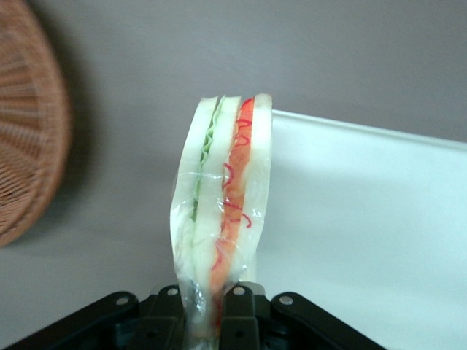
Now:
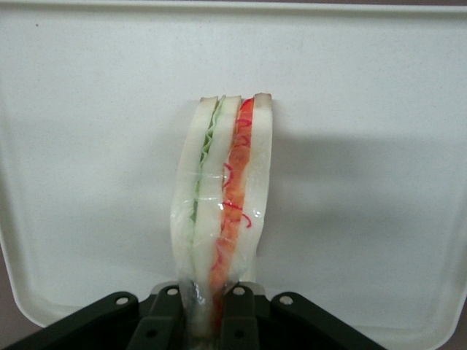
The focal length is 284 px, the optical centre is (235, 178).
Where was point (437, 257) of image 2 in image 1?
out of view
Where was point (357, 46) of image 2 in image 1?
out of view
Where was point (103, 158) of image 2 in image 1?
[302, 216]
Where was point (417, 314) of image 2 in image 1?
out of view
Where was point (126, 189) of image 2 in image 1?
[311, 239]
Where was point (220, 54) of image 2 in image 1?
[405, 162]
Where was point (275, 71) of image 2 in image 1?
[438, 178]
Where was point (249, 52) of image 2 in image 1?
[424, 164]
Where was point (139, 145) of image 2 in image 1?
[331, 211]
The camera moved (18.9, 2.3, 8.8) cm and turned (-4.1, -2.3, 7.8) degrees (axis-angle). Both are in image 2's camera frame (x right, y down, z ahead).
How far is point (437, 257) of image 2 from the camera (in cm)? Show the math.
In image 1: out of view, so can't triangulate
Estimated depth ≈ 22.5 cm
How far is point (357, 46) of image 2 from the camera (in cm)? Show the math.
In image 1: out of view, so can't triangulate
Estimated depth ≈ 18.3 cm
